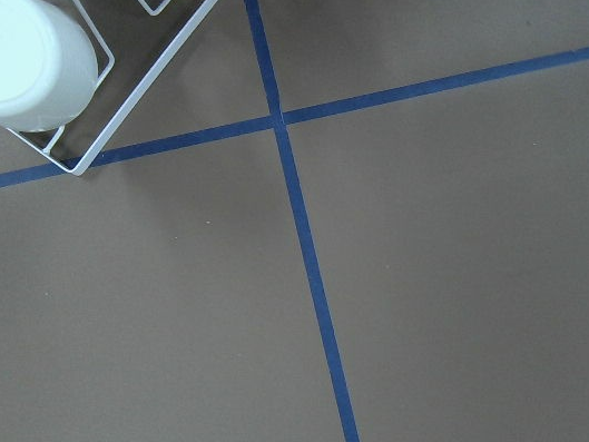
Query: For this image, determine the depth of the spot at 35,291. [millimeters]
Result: 383mm
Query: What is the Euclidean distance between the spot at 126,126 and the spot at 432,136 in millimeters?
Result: 232mm
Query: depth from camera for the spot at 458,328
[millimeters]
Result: 385mm
